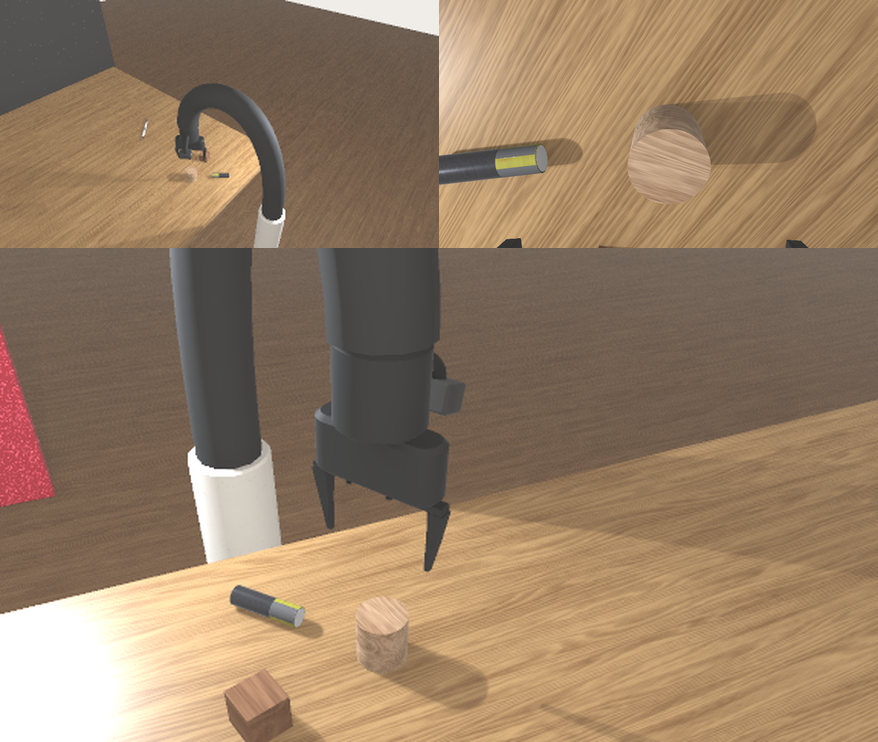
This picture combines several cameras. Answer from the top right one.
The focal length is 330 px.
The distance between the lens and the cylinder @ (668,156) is 16 cm.
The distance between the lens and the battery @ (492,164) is 19 cm.
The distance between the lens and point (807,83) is 19 cm.
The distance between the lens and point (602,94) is 20 cm.
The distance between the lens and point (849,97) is 20 cm.
